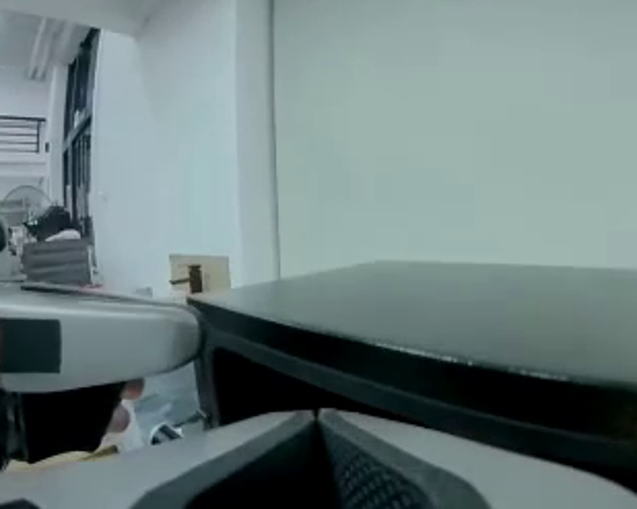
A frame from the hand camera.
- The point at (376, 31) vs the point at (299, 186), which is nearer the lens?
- The point at (376, 31)
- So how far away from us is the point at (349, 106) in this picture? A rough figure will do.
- 4 ft
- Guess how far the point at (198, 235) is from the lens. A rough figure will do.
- 5 ft
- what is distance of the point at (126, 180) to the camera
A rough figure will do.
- 6 ft
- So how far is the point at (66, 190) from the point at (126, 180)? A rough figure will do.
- 12 ft
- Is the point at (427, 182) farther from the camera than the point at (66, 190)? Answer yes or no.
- No
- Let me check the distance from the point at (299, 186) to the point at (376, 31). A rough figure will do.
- 2 ft
